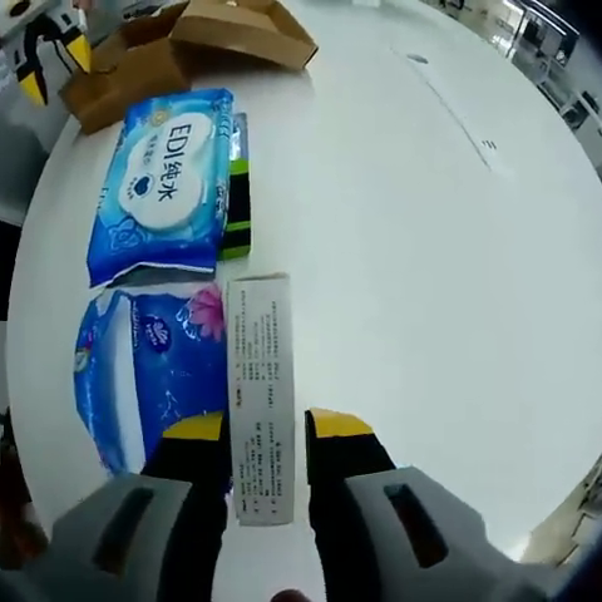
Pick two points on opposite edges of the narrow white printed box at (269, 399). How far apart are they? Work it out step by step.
Real size ≈ 2.5 cm
Edges: (228, 401), (294, 399)
Size in pixels = √((294 − 228)² + (401 − 399)²) = 66 px
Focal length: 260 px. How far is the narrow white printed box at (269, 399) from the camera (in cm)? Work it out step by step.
Distance from the camera = focal length × real size ÷ size in pixels = 260 × 2.5 ÷ 66 = 9.8 cm
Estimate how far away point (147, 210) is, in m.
0.165
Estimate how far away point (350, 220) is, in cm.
18.2
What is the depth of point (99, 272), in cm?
15.7
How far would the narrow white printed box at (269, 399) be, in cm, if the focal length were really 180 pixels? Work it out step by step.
Distance from the camera = focal length × real size ÷ size in pixels = 180 × 2.5 ÷ 66 = 6.8 cm
